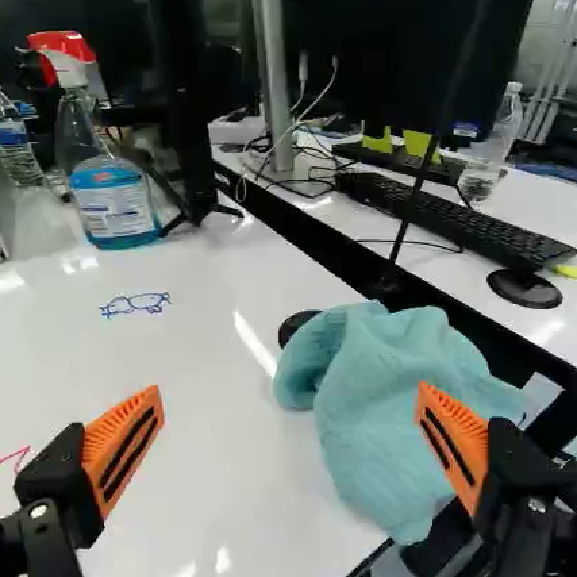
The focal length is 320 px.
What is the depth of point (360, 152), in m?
0.859
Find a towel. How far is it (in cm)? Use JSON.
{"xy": [353, 366], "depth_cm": 23.4}
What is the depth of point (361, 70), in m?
0.563
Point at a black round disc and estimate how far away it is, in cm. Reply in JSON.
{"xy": [522, 288], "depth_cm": 42.6}
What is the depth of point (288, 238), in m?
0.643
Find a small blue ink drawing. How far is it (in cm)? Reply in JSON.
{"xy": [152, 302], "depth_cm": 41.3}
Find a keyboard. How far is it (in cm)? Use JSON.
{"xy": [518, 249], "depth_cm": 45.0}
